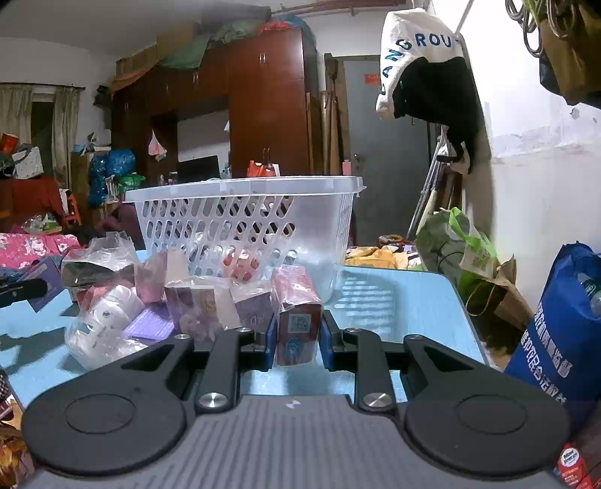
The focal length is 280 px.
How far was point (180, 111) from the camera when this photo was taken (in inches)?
107.21

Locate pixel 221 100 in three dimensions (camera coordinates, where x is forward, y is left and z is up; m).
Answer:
(2.539, 0.801, 1.570)

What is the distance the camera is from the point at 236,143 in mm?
2495

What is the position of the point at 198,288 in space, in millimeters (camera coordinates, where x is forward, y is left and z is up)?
(164, 61, -23)

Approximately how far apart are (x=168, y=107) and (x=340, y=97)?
1879 mm

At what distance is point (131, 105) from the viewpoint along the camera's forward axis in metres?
2.73

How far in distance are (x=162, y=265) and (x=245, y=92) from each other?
8.683 ft

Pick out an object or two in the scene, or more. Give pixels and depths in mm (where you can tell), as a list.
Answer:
- pink wrapped box [296,309]: 128 mm
- green bag [458,248]: 839 mm
- blue bag [556,319]

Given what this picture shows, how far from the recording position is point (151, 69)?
2.52 meters

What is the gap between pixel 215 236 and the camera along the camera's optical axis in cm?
27.9

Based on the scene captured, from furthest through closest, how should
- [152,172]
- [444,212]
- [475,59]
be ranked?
[152,172] → [475,59] → [444,212]

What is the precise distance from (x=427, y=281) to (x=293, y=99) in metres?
2.35

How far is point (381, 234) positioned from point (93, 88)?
4.33m

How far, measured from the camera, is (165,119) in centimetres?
290.6

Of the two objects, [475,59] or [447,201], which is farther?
[447,201]

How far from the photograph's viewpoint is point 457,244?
834mm

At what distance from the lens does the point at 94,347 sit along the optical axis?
0.470 feet

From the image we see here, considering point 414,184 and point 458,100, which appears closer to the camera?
point 458,100
